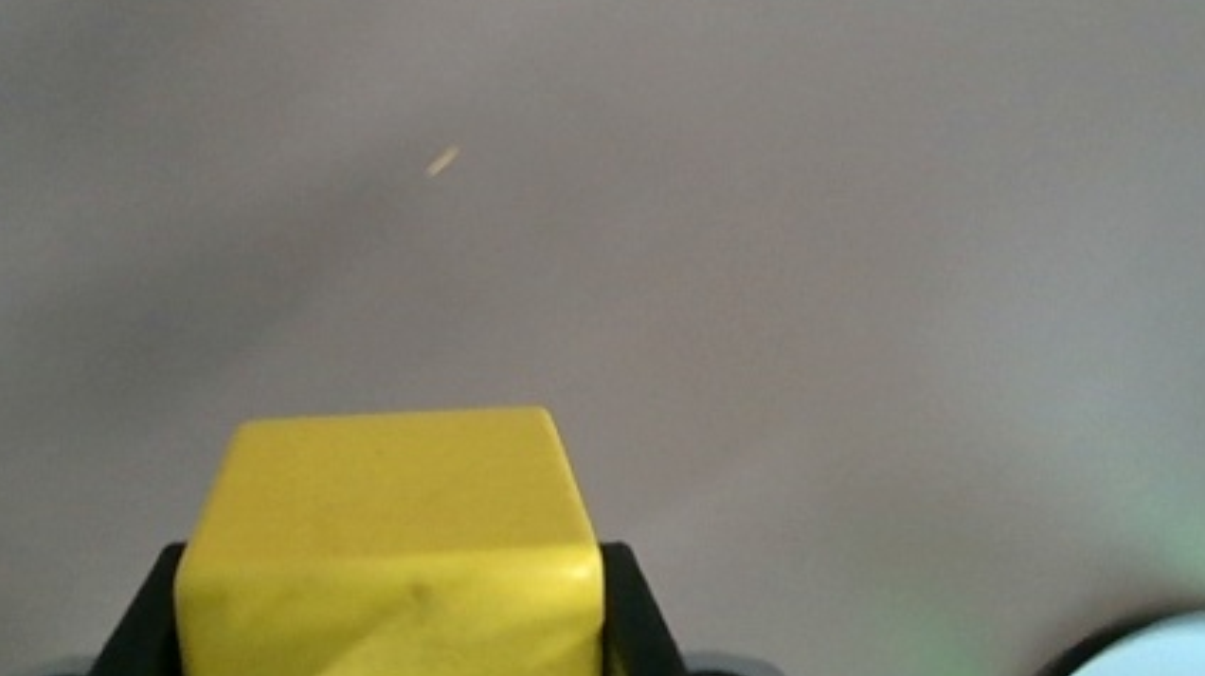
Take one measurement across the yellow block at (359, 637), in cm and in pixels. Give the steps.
True size ≈ 4.9 cm
Opposite edges: (183, 637), (598, 637)
Size in the image = 598 - 183 = 415 px
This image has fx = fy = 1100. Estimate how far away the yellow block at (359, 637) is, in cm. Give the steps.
Depth = focal length × true size / size in the image = 1100 × 4.9 / 415 = 13.0 cm
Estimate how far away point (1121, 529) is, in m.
0.535
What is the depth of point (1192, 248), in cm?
46.0
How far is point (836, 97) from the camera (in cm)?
40.1
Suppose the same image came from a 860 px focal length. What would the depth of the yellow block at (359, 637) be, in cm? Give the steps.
Depth = focal length × true size / size in the image = 860 × 4.9 / 415 = 10.2 cm
